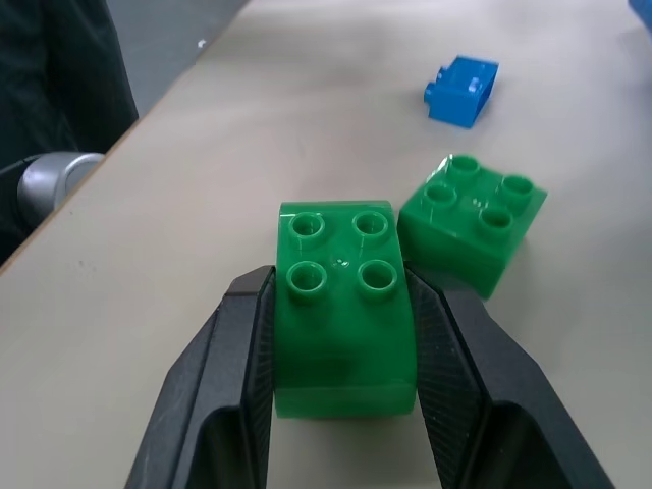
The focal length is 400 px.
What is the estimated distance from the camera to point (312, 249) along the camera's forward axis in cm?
9.6

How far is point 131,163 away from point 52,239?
0.04m

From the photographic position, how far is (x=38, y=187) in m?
0.30

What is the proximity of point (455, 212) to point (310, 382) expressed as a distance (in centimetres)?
6.0

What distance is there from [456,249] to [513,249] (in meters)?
0.01

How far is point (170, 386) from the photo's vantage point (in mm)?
61

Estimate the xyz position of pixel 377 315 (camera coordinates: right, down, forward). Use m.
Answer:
(0.012, 0.015, 0.084)

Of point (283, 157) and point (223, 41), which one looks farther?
point (223, 41)

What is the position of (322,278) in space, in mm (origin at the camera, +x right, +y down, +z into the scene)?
(0, 8, 87)

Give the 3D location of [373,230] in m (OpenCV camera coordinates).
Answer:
(0.013, -0.003, 0.101)

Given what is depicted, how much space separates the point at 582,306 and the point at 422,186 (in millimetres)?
54

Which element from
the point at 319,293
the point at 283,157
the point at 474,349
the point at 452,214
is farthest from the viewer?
the point at 283,157

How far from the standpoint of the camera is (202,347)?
0.214ft

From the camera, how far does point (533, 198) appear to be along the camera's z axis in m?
0.11

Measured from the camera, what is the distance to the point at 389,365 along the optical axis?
0.08 m

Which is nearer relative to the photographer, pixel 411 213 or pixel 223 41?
pixel 411 213

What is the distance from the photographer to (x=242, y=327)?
0.224 ft

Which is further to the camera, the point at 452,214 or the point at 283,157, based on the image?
the point at 283,157

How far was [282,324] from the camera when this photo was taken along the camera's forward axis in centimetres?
8.3

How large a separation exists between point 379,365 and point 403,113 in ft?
0.44

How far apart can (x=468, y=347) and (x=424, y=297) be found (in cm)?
1.9

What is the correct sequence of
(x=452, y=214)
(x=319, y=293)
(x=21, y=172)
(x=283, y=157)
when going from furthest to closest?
(x=21, y=172) → (x=283, y=157) → (x=452, y=214) → (x=319, y=293)

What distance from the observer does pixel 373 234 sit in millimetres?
94
